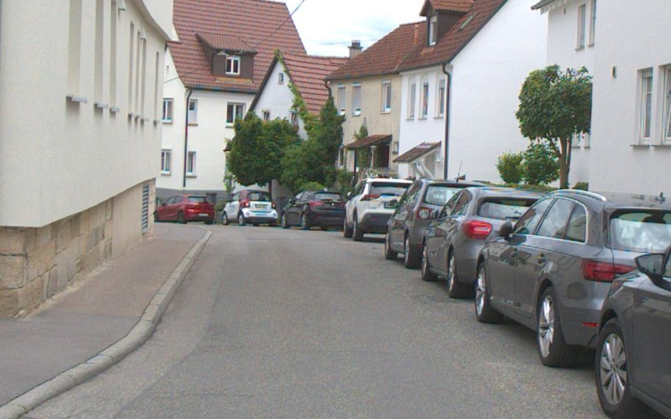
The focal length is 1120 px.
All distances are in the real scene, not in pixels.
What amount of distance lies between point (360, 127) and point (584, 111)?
902 inches

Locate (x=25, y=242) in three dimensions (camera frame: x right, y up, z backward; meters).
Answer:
(-2.84, -0.29, -10.30)

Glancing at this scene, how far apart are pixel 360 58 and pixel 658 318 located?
1830 inches

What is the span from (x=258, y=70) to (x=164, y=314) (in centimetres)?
5713

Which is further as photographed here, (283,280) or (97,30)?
(283,280)

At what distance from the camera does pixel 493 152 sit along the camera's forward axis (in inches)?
1600

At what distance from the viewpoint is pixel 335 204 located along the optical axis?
4045 centimetres

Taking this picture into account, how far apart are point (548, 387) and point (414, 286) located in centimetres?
755

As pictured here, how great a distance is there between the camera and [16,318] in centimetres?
1038

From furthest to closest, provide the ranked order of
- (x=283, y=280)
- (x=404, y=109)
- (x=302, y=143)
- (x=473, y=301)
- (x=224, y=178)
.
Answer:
(x=224, y=178)
(x=302, y=143)
(x=404, y=109)
(x=283, y=280)
(x=473, y=301)

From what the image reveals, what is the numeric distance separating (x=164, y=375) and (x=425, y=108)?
35.6 meters

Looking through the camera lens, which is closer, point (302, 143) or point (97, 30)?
point (97, 30)

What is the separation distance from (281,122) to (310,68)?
15.6ft

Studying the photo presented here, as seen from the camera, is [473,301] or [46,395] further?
[473,301]

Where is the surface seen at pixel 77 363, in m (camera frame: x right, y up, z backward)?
(-1.95, -1.11, -8.51)

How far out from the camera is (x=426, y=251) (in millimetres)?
17470

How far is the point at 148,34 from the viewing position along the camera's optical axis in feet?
70.9

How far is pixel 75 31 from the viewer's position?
12.1 m

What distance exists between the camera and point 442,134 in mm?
41124

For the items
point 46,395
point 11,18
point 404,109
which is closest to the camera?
point 46,395

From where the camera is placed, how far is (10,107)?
10.1 metres

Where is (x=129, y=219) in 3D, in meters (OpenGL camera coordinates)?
(-3.56, -0.15, -19.33)

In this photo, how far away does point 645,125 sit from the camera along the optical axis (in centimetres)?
1988
